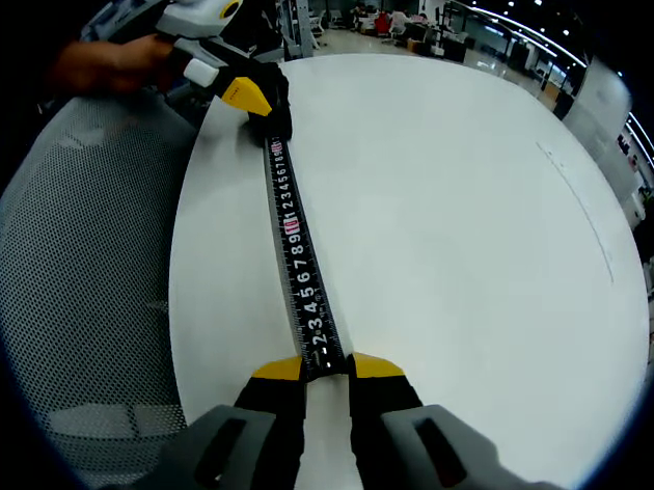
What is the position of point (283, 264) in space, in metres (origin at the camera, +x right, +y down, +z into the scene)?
(-0.030, 0.013, 0.149)

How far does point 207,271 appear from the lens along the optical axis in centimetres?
15.7

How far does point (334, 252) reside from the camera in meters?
0.158

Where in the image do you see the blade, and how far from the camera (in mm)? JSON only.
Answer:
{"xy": [296, 255], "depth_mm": 145}

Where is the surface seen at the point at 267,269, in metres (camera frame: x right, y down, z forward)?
(-0.044, 0.018, 0.155)

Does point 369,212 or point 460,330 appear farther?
point 369,212

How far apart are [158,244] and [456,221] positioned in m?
0.293

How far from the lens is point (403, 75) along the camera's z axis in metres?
0.332

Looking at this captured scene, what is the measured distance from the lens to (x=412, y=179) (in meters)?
0.188

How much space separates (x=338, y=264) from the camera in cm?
15.4

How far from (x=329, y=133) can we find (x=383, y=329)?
8.18 inches

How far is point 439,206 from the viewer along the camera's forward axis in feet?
0.566

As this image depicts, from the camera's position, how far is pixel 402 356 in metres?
0.121

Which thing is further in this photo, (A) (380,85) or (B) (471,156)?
(A) (380,85)

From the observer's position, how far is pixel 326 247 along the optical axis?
0.160 meters

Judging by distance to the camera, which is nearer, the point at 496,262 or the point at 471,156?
the point at 496,262

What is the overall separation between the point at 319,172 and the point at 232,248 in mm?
103

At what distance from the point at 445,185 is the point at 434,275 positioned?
9.6cm
